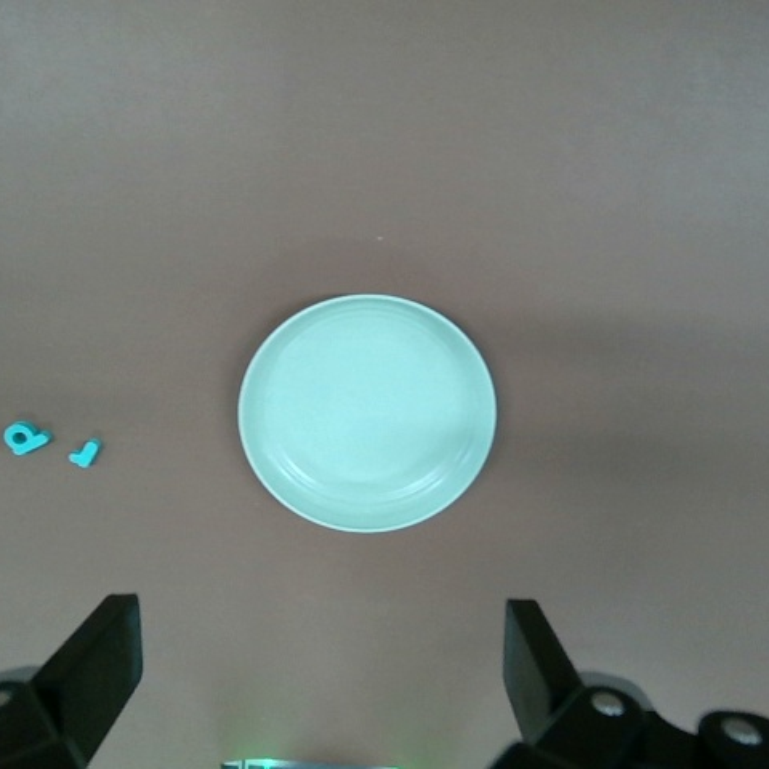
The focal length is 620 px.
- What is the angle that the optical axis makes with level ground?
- About 71 degrees
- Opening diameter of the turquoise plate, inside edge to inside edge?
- About 0.187 meters
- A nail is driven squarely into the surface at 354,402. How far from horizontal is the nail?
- About 90 degrees
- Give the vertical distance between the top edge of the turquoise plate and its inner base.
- About 0.020 meters
